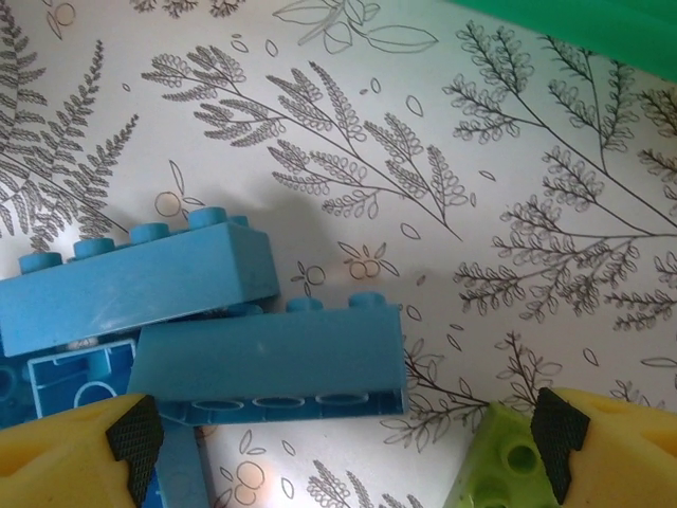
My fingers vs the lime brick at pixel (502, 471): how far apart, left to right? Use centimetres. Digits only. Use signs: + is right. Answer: 4.1
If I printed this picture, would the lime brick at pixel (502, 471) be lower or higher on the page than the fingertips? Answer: Lower.
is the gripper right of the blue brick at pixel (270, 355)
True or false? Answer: True.
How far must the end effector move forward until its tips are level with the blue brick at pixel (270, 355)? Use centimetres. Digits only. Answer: 0.5
